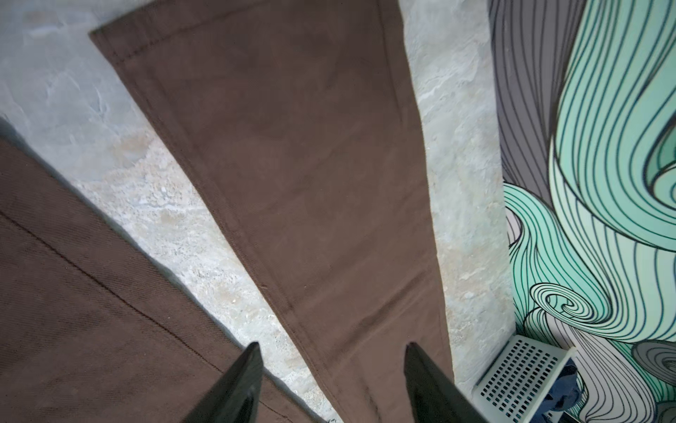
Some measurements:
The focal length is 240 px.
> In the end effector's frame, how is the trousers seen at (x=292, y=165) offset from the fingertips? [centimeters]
Move 3.2 centimeters to the left, 3.5 centimeters up and 13.7 centimeters forward.
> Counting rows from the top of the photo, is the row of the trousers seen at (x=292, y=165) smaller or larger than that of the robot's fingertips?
The row number is smaller for the trousers seen at (x=292, y=165).
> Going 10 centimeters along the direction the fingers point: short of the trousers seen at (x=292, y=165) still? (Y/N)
Y
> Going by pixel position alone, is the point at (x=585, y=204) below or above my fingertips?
The point at (x=585, y=204) appears above the fingertips in the photo.
